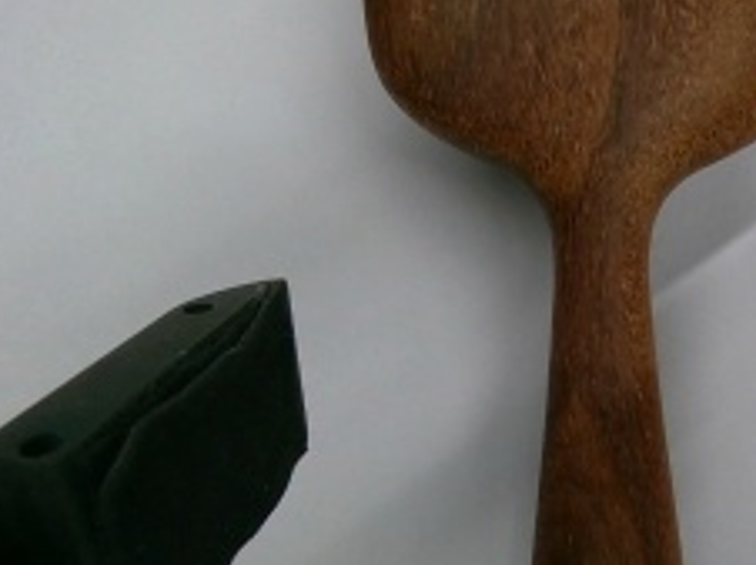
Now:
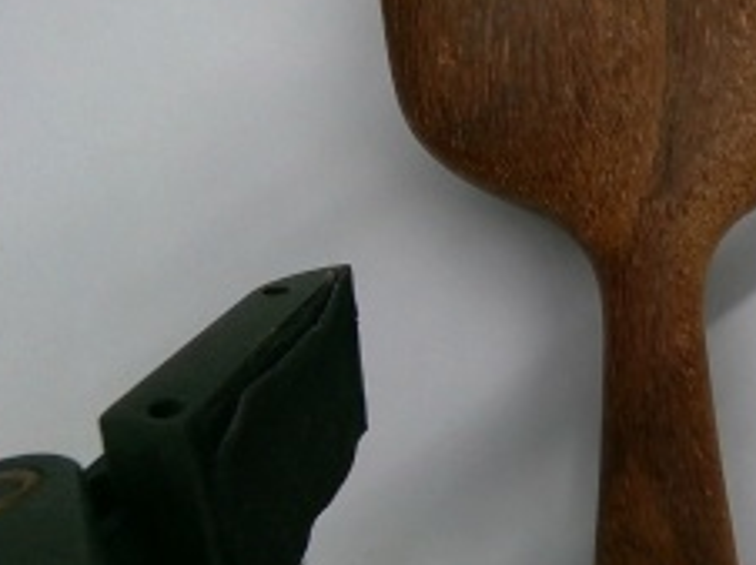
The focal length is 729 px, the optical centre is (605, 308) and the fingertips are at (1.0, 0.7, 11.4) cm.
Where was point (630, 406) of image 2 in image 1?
[577, 346]
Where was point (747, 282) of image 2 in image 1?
[691, 256]
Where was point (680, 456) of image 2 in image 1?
[622, 396]
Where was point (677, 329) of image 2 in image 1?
[622, 275]
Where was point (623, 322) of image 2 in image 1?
[573, 266]
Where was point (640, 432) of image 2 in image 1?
[585, 372]
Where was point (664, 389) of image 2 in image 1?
[608, 331]
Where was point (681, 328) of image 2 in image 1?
[626, 274]
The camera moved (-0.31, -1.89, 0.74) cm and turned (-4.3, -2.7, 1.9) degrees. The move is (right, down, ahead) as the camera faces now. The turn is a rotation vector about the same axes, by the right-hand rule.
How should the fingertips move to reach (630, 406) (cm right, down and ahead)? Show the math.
Match in image 1: (577, 346)
Lens distortion: small
Corrected for the turn = (577, 346) rotated by (4.3, 2.7, -1.9) degrees = (612, 292)
Shift in y = 292 − 406 = -114 px
Pixels from centre = 292 − 308 = -16 px
Depth = (focal length × move down − pixels from centre × move ahead) / shift = (729 × (-1.89) − (-16) × 0.74) / (-114) = (-1377.81 − (-11.84)) / (-114) = -1365.97 / (-114) = 12.0 cm
Right of the camera = (x − centre x) × depth / focal length = (630 − 605) × 12.0 / 729 = 0.4 cm
Down from the camera = (y − centre y) × depth / focal length = (406 − 308) × 12.0 / 729 = 1.6 cm
From the fingertips = (right, down, depth) − fingertips = (0.4, 1.6, 12.0) − (1.0, 0.7, 11.4) = (-0.6, 0.9, 0.6) cm
Would closing now pinch that exact spot? maybe
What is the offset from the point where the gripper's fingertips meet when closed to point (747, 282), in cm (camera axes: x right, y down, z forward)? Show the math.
Match in image 1: (691, 256)
Lens distortion: small
Corrected for the turn = (691, 256) rotated by (4.3, 2.7, -1.9) degrees = (724, 197)
Shift in y = 197 − 282 = -85 px
Pixels from centre = 197 − 308 = -111 px
Depth = (focal length × move down − pixels from centre × move ahead) / shift = (729 × (-1.89) − (-111) × 0.74) / (-85) = (-1377.81 − (-82.14)) / (-85) = -1295.67 / (-85) = 15.2 cm
Right of the camera = (x − centre x) × depth / focal length = (747 − 605) × 15.2 / 729 = 3.0 cm
Down from the camera = (y − centre y) × depth / focal length = (282 − 308) × 15.2 / 729 = -0.5 cm
From the fingertips = (right, down, depth) − fingertips = (3.0, -0.5, 15.2) − (1.0, 0.7, 11.4) = (2.0, -1.2, 3.8) cm
Would closing now pinch that exact spot? no
